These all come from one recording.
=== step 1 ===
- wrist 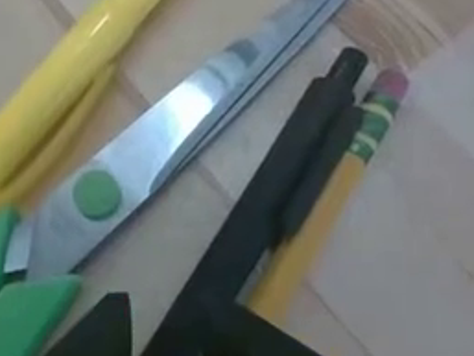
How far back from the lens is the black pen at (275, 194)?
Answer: 128 millimeters
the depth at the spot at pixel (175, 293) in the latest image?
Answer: 127 millimeters
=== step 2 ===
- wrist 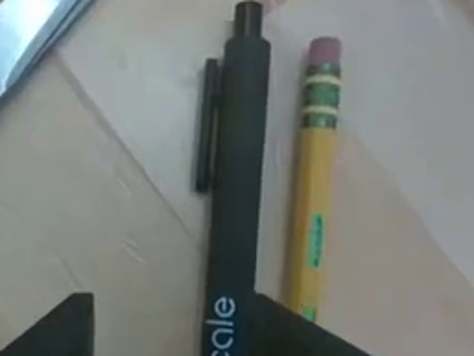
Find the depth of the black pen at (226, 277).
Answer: 124 millimeters
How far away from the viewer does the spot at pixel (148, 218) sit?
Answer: 130 millimeters
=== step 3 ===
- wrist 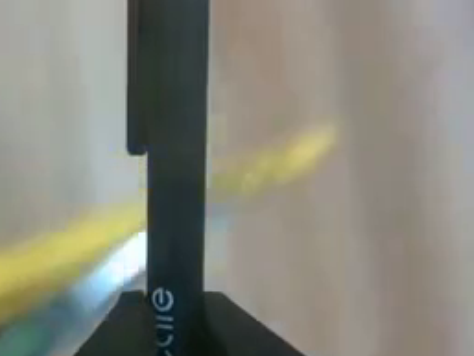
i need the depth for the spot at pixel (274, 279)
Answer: 192 millimeters
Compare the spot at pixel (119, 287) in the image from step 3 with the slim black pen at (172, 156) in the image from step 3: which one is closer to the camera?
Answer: The slim black pen at (172, 156) in the image from step 3
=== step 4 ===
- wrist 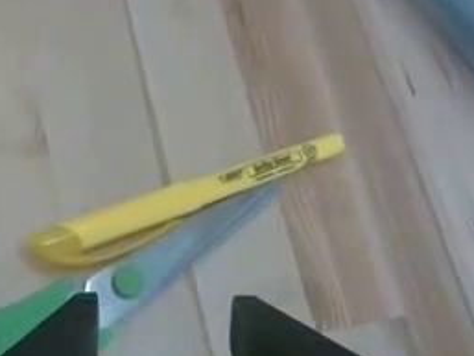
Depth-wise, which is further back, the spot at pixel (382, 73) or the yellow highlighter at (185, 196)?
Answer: The spot at pixel (382, 73)
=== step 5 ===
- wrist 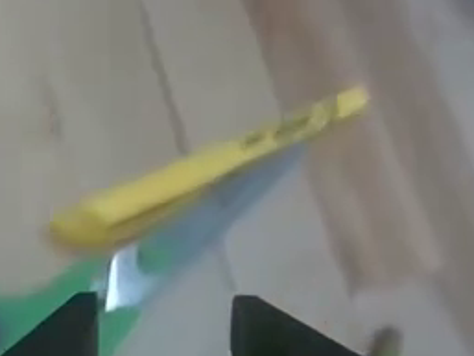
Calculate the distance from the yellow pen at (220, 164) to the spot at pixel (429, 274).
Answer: 92 millimeters
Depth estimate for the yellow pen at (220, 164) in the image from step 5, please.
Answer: 214 millimeters
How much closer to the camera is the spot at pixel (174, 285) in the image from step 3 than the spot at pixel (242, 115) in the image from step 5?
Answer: 137 millimeters
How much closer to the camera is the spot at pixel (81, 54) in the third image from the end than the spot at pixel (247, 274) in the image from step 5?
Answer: 33 millimeters
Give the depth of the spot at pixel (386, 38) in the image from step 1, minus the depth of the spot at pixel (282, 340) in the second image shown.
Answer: 60 millimeters
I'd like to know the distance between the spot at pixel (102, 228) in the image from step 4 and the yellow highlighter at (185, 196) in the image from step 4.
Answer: 35 millimeters
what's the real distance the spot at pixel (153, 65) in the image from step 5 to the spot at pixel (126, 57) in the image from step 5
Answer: 11 millimeters
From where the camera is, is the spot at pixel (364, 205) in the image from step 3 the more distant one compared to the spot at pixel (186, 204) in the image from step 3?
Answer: Yes
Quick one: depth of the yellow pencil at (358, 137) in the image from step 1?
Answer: 135 millimeters
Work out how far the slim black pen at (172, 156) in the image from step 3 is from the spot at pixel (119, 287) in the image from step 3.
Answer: 81 millimeters
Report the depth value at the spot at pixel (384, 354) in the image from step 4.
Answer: 237 millimeters
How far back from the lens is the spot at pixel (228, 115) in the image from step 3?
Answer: 194 millimeters
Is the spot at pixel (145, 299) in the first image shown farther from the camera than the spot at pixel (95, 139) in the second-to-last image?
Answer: No
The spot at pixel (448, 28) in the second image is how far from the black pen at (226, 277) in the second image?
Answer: 80 millimeters
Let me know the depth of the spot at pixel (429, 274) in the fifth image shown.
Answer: 243 millimeters
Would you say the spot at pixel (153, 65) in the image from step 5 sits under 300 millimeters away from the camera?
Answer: Yes
